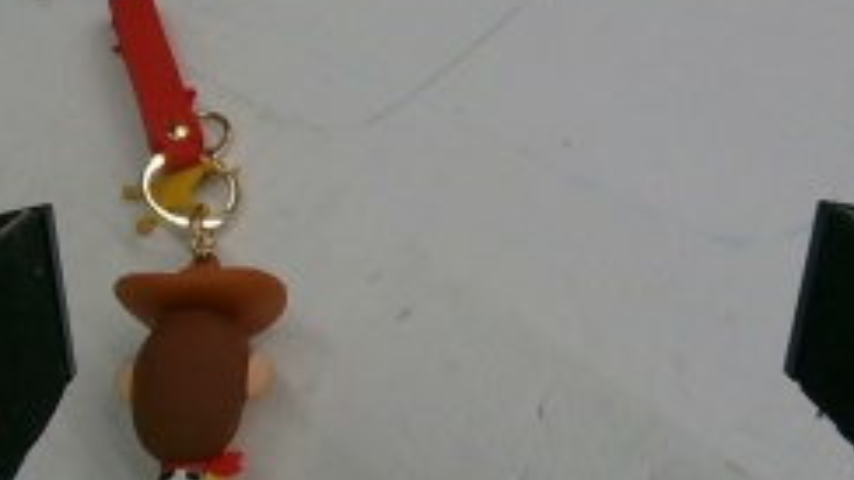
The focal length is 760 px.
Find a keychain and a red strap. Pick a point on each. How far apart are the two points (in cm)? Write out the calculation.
Keychain: pixel (204, 306), depth: about 17.4 cm
Red strap: pixel (162, 96), depth: about 24.8 cm
Gap across the image: about 6.4 cm
Depth gap = 24.8 - 17.4 = 7.4 cm
Straight-line distance = sqrt(gap across the image^2 + depth gap^2) = sqrt(6.4^2 + 7.4^2) = 9.8 cm
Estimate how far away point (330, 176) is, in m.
0.239
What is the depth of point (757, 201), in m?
0.227
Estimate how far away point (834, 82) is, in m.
0.267
